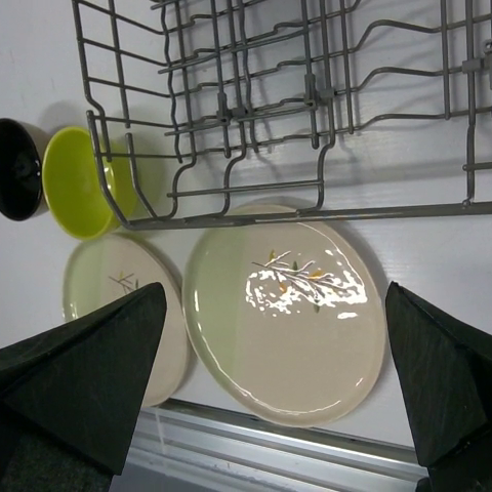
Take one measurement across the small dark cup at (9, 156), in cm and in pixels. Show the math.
Actual size ≈ 11.2 cm
Edges: (4, 118), (19, 220)
Apparent size = √((19 − 4)² + (220 − 118)²) = 103 px
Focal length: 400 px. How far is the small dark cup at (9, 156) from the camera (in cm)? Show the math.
Distance from the camera = focal length × actual size / apparent size = 400 × 11.2 / 103 = 43.5 cm
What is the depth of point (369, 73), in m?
0.30
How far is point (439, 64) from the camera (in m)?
0.28
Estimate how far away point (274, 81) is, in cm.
33.6
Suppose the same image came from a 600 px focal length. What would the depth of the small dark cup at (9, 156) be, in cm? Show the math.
Distance from the camera = focal length × actual size / apparent size = 600 × 11.2 / 103 = 65.2 cm
